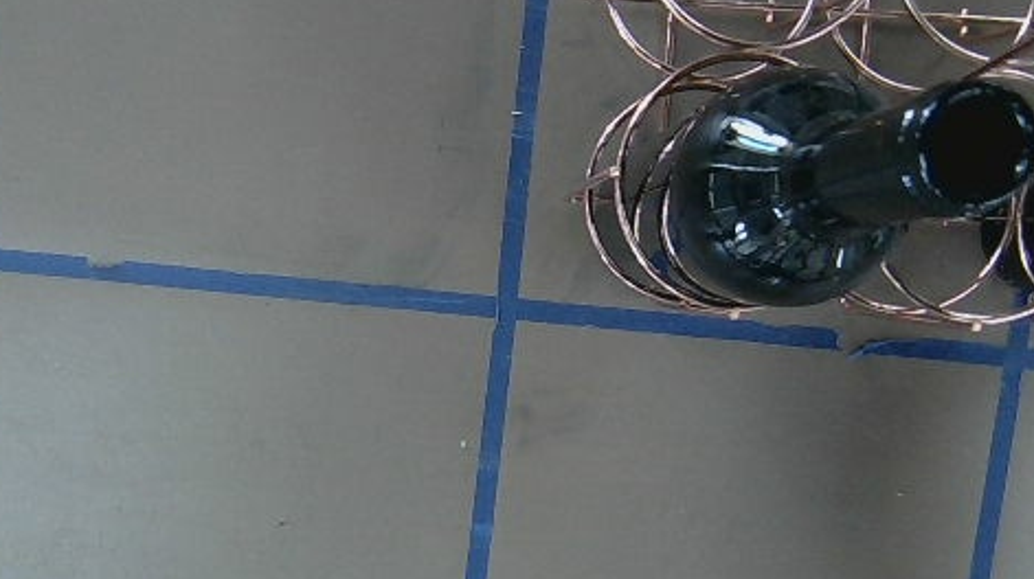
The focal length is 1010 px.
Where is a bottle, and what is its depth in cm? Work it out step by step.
Pixel: (798, 180)
Edge pixels: (842, 293), (858, 85)
Span in the image = √((858 - 842)² + (293 - 85)²) = 209 px
True span ≈ 6.0 cm
Depth = focal length · true span / span in the image = 1010 · 6.0 / 209 = 29.0 cm
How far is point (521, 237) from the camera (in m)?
0.46
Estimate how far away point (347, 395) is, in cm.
46.5
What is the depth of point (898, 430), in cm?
47.1
